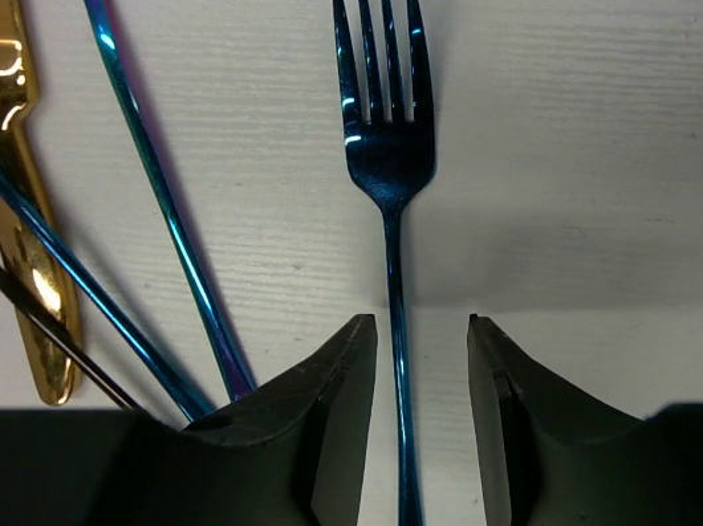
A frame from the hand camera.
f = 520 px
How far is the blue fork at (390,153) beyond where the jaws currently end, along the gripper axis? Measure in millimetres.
27 millimetres
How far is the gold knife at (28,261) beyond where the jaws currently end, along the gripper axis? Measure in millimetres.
16 millimetres
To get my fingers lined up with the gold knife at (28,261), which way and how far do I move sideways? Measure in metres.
0.116 metres left
